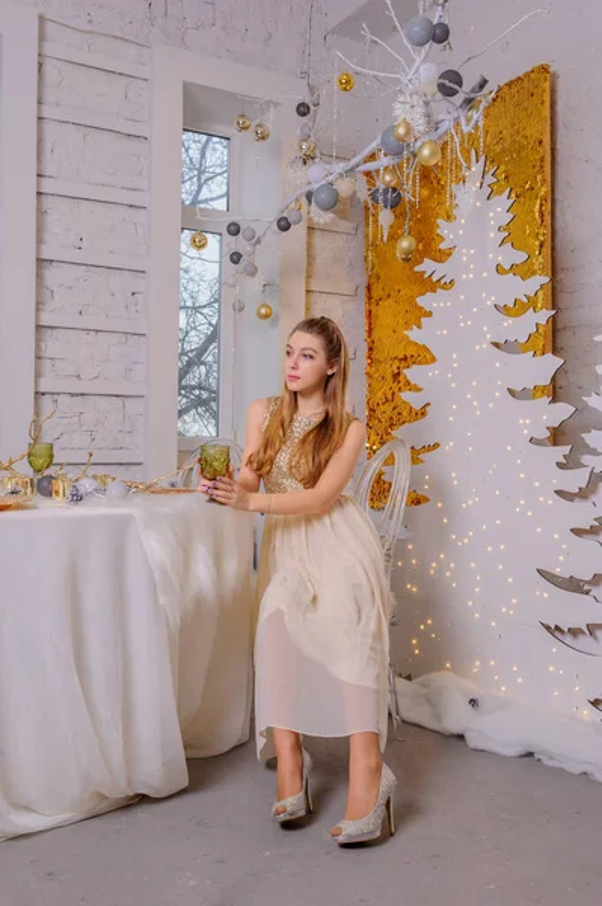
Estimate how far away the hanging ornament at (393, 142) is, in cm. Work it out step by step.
Opposite edges: (384, 129), (400, 155)
True span ≈ 10.4 cm
Apparent span = sqrt((400 - 384)^2 + (155 - 129)^2) = 31 px
Focal length ≈ 910 px
Distance = focal length * true span / apparent span = 910 * 10.4 / 31 = 305.3 cm
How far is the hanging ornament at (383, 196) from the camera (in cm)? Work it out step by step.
Opposite edges: (369, 196), (402, 196)
True span ≈ 12.7 cm
Apparent span = 402 - 369 = 33 px
Distance = focal length * true span / apparent span = 910 * 12.7 / 33 = 350.2 cm
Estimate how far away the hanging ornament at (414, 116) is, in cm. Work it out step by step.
Opposite edges: (412, 89), (412, 136)
True span ≈ 15.4 cm
Apparent span = 136 - 89 = 47 px
Distance = focal length * true span / apparent span = 910 * 15.4 / 47 = 298.2 cm
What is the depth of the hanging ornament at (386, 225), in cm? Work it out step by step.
Opposite edges: (388, 209), (384, 242)
True span ≈ 13.4 cm
Apparent span = sqrt((388 - 384)^2 + (242 - 209)^2) = 33 px
Distance = focal length * true span / apparent span = 910 * 13.4 / 33 = 369.5 cm
